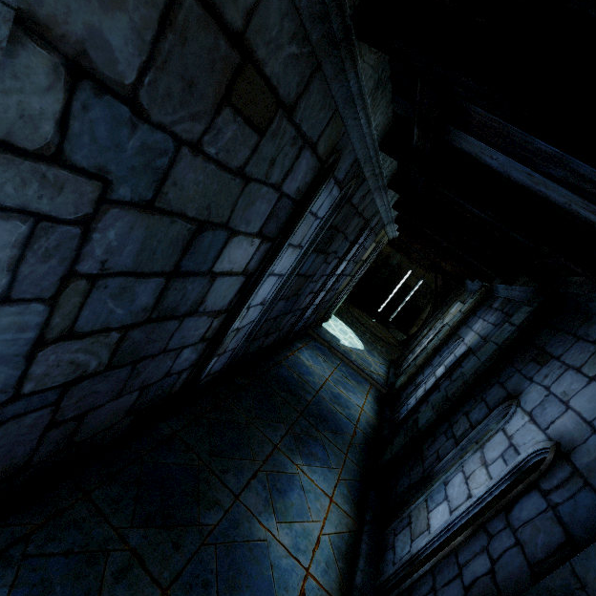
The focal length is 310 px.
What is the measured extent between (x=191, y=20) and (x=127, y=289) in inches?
57.1

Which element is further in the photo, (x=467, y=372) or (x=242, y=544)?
(x=467, y=372)

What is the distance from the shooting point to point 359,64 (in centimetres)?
217

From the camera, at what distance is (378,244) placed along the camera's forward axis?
33.4 ft

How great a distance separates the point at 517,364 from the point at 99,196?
491 centimetres

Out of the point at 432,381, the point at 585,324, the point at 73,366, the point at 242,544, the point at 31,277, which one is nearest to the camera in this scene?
the point at 31,277

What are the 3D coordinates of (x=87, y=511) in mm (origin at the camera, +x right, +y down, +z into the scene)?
(-1799, 1821, 2587)

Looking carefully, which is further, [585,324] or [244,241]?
[585,324]

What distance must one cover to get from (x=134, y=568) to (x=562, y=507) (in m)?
3.31

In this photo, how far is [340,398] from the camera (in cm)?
708

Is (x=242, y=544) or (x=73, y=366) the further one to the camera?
(x=242, y=544)

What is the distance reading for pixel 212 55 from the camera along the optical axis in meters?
1.43

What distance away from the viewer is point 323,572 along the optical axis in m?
3.36

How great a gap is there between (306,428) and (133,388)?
335cm

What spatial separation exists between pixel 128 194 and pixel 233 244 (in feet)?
3.84

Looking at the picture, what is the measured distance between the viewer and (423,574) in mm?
2901

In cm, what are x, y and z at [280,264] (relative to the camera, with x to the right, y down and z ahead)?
(-23, -43, 389)

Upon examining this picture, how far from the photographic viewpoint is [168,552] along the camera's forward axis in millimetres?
2682

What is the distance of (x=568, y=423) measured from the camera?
2681mm

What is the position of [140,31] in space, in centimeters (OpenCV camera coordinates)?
(-59, -99, 114)

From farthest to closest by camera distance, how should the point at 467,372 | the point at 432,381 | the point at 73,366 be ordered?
the point at 432,381 → the point at 467,372 → the point at 73,366

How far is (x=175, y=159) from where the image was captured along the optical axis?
1.63 meters

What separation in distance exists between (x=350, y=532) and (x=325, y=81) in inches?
198
